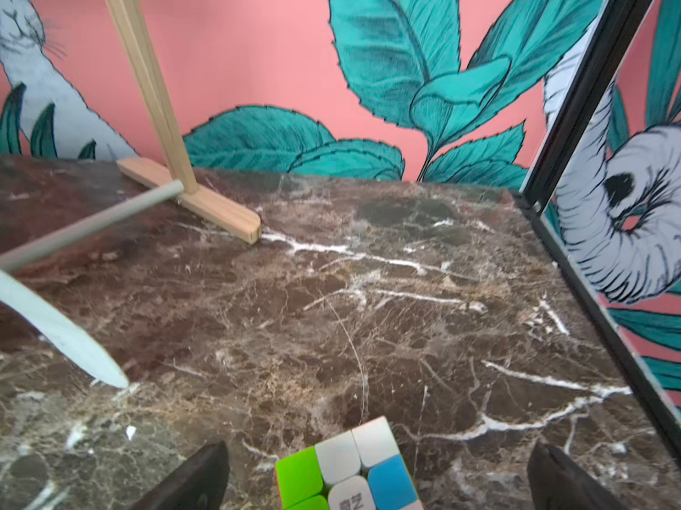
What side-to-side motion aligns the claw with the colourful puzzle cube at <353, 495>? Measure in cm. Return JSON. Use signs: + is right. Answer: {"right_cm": -1.0}
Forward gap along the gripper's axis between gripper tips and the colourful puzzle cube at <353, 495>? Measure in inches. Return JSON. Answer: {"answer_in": 0.7}
